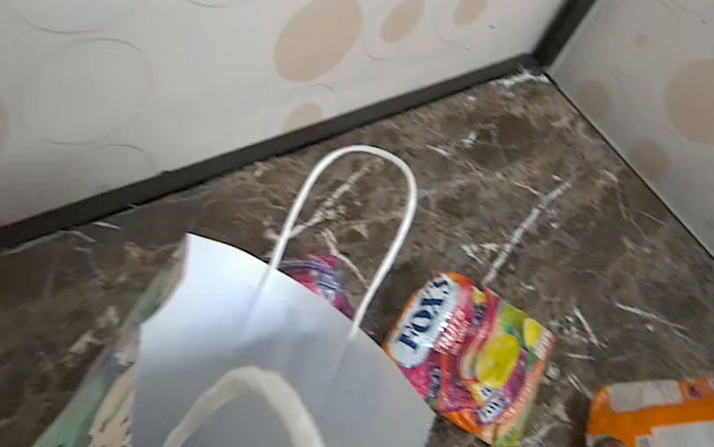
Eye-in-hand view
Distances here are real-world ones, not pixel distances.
| point (498, 366) to point (503, 335) dist | 3 centimetres |
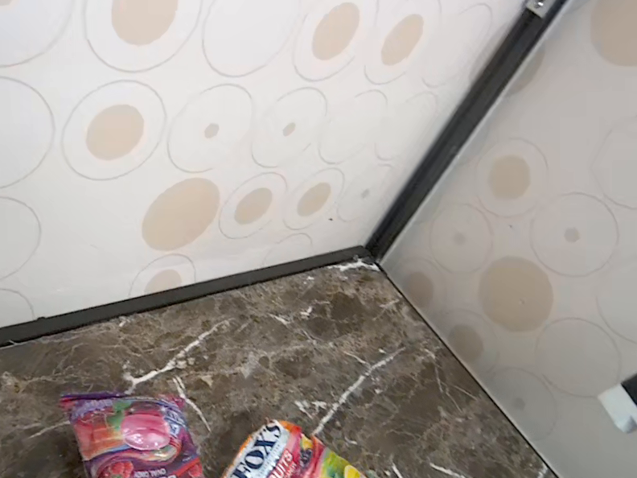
| point (174, 184) to point (125, 405) dist | 23 centimetres |
